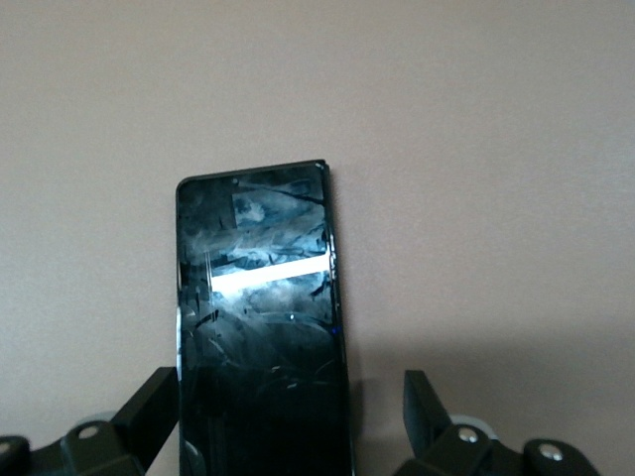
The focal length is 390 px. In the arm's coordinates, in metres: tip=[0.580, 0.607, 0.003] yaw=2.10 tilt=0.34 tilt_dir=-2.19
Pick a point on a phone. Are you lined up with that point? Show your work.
Phone: pixel (263, 376)
Going straight down, the gripper lands at: (294, 379)
Offset right in the picture ≈ -0.010 m
Offset up in the picture ≈ 0.002 m
Picture right, in the arm's axes = (cos(yaw), sin(yaw)) = (cos(2.10), sin(2.10)) = (-0.505, 0.863)
Picture up, in the arm's axes = (-sin(yaw), cos(yaw)) = (-0.863, -0.505)
Move = offset right · picture right + offset up · picture up = -0.010 · (-0.505, 0.863) + 0.002 · (-0.863, -0.505) = (0.003, -0.010) m
Goal = tip + move = (0.580, 0.607) + (0.003, -0.010) = (0.583, 0.597) m
Distance to move = √(0.003² + (-0.010)²) = 0.010 m
Lined up (within 0.02 m)? 0.010 < 0.02, so yes
